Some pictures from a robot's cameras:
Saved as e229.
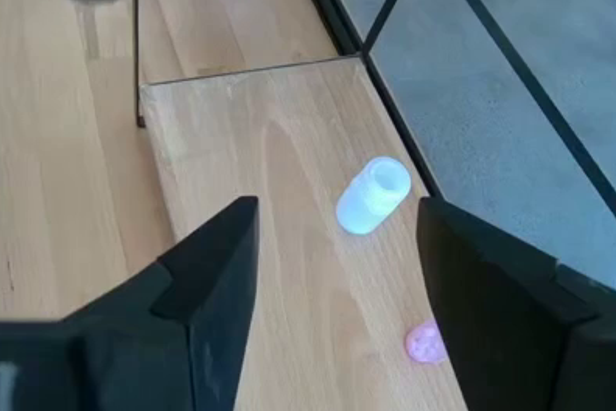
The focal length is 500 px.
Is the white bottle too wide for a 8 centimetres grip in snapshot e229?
no

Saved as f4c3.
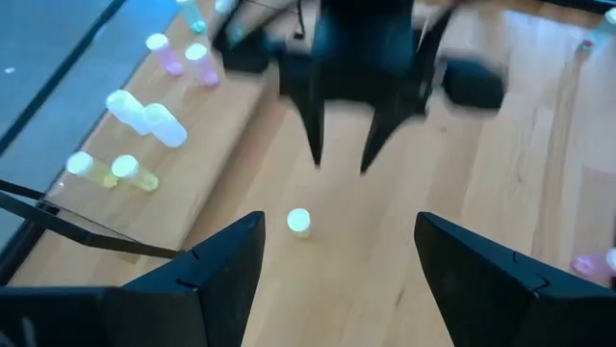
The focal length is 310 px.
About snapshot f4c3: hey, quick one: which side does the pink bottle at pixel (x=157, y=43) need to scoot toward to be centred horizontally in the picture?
right

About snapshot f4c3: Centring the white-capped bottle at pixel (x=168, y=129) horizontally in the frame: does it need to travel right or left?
right

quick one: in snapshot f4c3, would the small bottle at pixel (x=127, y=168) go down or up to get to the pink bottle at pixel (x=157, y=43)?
up

